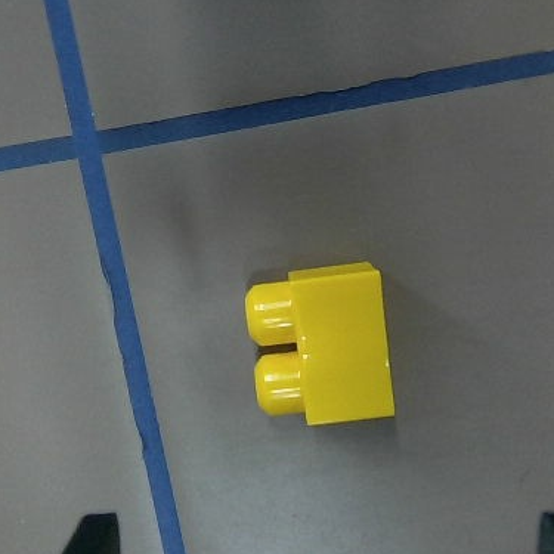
Compute the distance along the gripper's forward axis from the finger tips to the yellow block near (327, 312). Measure in inches. Answer in a sentence. The yellow block near (327, 312) is 4.9 inches ahead.
